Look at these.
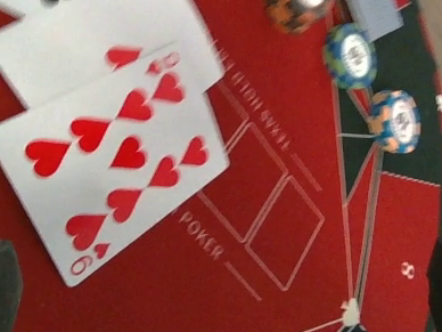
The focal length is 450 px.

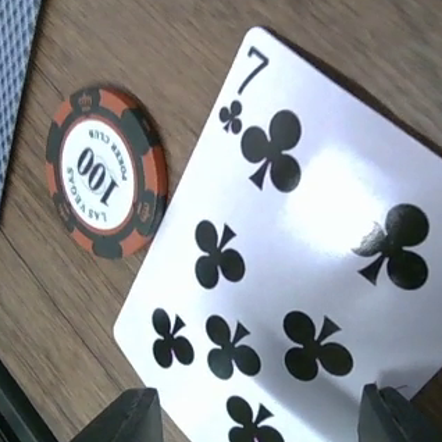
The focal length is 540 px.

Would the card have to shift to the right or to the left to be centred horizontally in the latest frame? left
